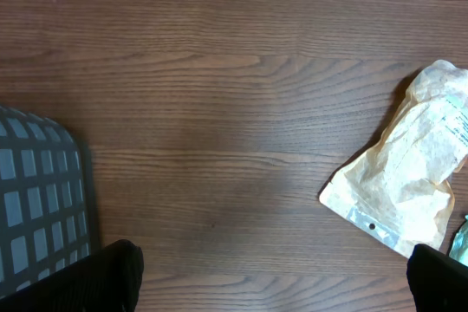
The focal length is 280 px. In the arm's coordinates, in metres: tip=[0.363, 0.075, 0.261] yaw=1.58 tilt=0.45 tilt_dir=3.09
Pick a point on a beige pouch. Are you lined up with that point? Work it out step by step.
Beige pouch: pixel (387, 191)
Where the gripper would land: (265, 181)
Gap right in the picture ≈ 0.144 m
Gap up in the picture ≈ -0.009 m
Picture right, in the arm's axes = (cos(yaw), sin(yaw)) = (cos(1.58), sin(1.58)) = (-0.009, 1.000)
Picture up, in the arm's axes = (-sin(yaw), cos(yaw)) = (-1.000, -0.009)
Move = gap right × picture right + gap up × picture up = 0.144 × (-0.009, 1.000) + (-0.009) × (-1.000, -0.009) = (0.008, 0.144) m
Goal = tip + move = (0.363, 0.075) + (0.008, 0.144) = (0.371, 0.219) m
Distance to move = √(0.008² + 0.144²) = 0.144 m
Lined up (within 0.02 m)? 0.144 ≥ 0.02, so no
